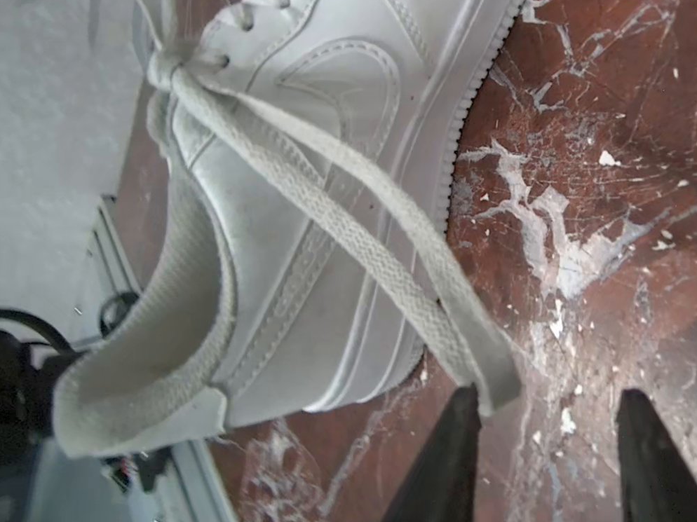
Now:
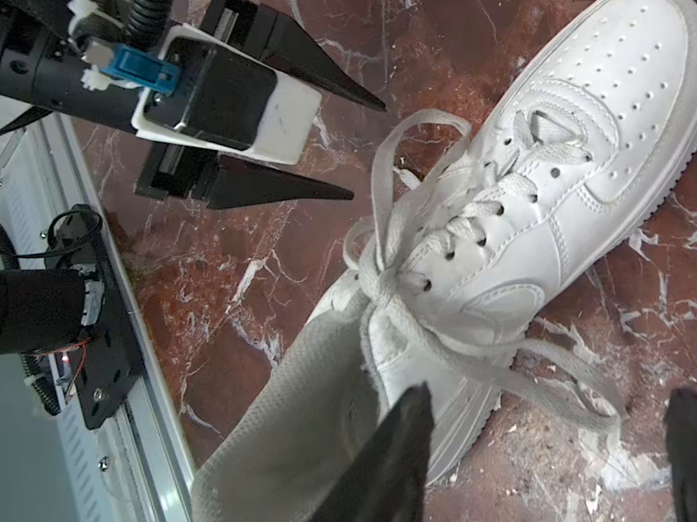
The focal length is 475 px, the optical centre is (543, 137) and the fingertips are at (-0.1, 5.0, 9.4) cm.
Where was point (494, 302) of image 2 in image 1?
[317, 68]
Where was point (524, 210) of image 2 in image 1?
out of view
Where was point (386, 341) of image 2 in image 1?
[188, 131]
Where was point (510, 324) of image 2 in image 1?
[358, 100]
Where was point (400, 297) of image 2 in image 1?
[183, 69]
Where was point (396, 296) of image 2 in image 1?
[179, 69]
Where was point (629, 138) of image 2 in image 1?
out of view
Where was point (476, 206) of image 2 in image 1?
out of view
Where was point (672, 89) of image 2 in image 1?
out of view
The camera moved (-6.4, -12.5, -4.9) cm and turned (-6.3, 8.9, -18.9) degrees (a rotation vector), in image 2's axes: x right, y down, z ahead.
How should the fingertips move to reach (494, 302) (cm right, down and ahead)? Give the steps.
In image 1: (317, 68)
Lens distortion: small
Without the rotation = (317, 68) rotated by (6.3, -8.9, 18.9) degrees = (260, -86)
Disparity in y = -86 - 302 = -388 px
Pixels from centre = -86 - 137 = -223 px
Depth = (focal length · move down - pixels from centre · move ahead) / disparity = (475 · (-12.5) - (-223) · (-4.9)) / (-388) = (-5937.5 - 1092.7) / (-388) = -7030.2 / (-388) = 18.1 cm
Right of the camera ≈ -1.9 cm
Down from the camera ≈ 5.9 cm
Offset = (right, down, depth) - fingertips = (-1.9, 5.9, 18.1) - (-0.1, 5.0, 9.4) = (-1.8, 0.9, 8.7) cm
Is that point where the fingertips would close? no
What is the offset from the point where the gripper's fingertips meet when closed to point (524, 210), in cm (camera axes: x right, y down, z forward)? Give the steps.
In image 1: out of view, so can't triangulate
Depth by eye ≈ 18.8 cm
Right of the camera ≈ -0.7 cm
Down from the camera ≈ 2.7 cm
Offset = (right, down, depth) - fingertips = (-0.7, 2.7, 18.8) - (-0.1, 5.0, 9.4) = (-0.6, -2.3, 9.4) cm
Is that point where the fingertips would close? no
